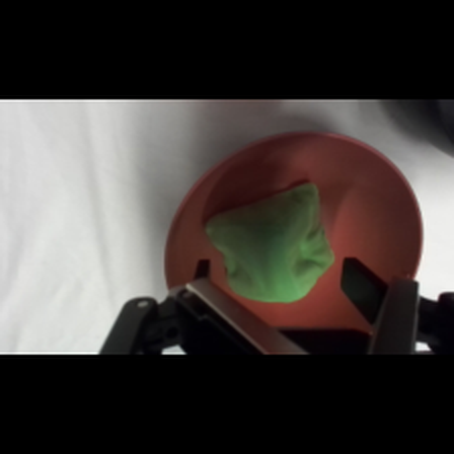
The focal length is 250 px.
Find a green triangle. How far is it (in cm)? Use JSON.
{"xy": [272, 254], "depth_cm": 18.0}
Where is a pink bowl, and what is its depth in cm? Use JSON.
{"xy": [380, 193], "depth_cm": 17.0}
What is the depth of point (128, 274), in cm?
22.6
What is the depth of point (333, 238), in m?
0.22
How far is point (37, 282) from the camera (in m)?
0.22
